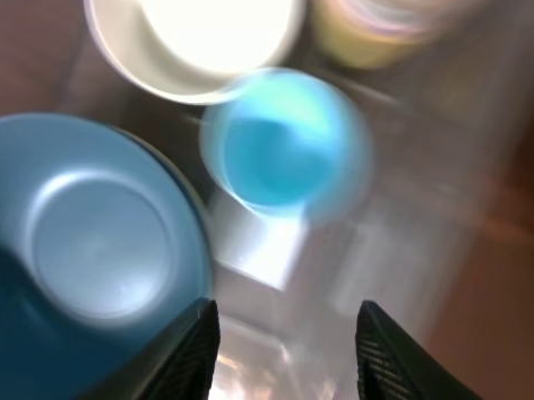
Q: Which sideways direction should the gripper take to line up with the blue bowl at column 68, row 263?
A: Left
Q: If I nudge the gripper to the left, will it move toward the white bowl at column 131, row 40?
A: Yes
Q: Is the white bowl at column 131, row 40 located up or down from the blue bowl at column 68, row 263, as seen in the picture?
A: Up
